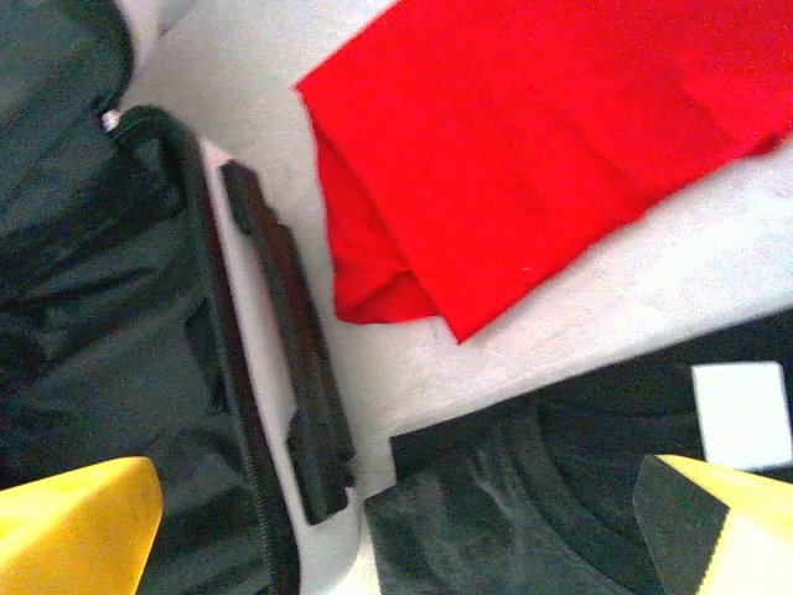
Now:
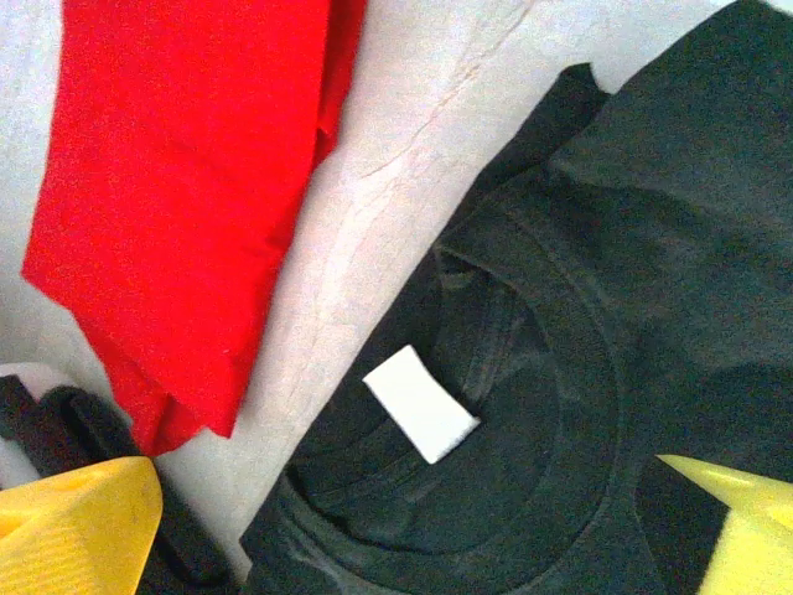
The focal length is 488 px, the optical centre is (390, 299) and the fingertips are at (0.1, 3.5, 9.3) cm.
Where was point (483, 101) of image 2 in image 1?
out of view
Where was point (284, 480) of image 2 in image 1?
[531, 413]
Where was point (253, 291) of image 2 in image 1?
[587, 234]
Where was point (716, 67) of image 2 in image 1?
out of view
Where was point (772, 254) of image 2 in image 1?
out of view
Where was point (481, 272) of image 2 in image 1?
out of view
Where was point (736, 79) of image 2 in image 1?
out of view
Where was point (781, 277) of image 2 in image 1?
out of view
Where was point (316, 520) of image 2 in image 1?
[544, 465]
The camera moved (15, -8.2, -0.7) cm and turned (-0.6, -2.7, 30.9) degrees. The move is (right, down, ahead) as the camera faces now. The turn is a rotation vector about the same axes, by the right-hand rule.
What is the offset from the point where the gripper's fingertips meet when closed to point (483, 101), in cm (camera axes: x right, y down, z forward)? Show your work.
Same point in image 1: out of view, so can't triangulate
Depth ≈ 18.7 cm
Right of the camera = (x − centre x) × depth / focal length = (483 − 390) × 18.7 / 488 = 3.6 cm
Down from the camera = (y − centre y) × depth / focal length = (101 − 299) × 18.7 / 488 = -7.6 cm
From the fingertips = (right, down, depth) − fingertips = (3.6, -7.6, 18.7) − (0.1, 3.5, 9.3) = (3.5, -11.1, 9.4) cm
If I closed now, would that point be between the fingertips? no
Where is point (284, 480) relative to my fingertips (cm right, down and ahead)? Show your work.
Same point in image 1: (531, 413)
Lens distortion: small
Corrected for the turn = (531, 413) rotated by (0.6, 2.7, -30.9) degrees = (593, 314)
Parallax in x = 593 − 284 = 309 px
Pixels from centre = 593 − 390 = 203 px
Depth = (focal length × move right − pixels from centre × move ahead) / parallax = (488 × 15 − 203 × (-0.7)) / 309 = (7320 − (-142.1)) / 309 = 7462.1 / 309 = 24.1 cm
Right of the camera = (x − centre x) × depth / focal length = (284 − 390) × 24.1 / 488 = -5.2 cm
Down from the camera = (y − centre y) × depth / focal length = (480 − 299) × 24.1 / 488 = 8.9 cm
From the fingertips = (right, down, depth) − fingertips = (-5.2, 8.9, 24.1) − (0.1, 3.5, 9.3) = (-5.3, 5.4, 14.8) cm
If I closed now, would that point be between the fingertips? no
